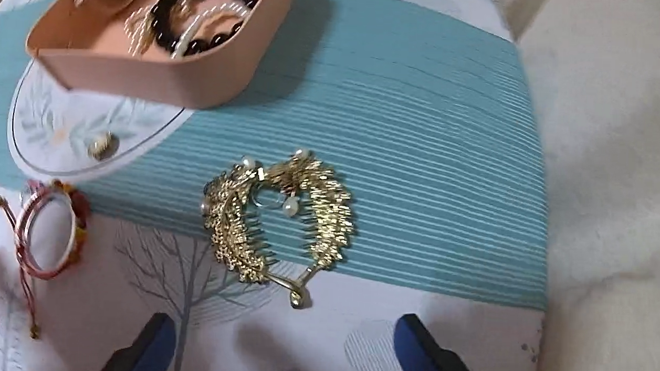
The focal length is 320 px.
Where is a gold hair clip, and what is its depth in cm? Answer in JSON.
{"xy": [232, 222], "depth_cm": 15.9}
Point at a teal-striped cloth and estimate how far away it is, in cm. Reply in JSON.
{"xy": [404, 96], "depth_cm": 18.0}
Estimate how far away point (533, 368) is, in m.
0.14
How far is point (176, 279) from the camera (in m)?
0.16
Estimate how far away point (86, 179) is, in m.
0.17
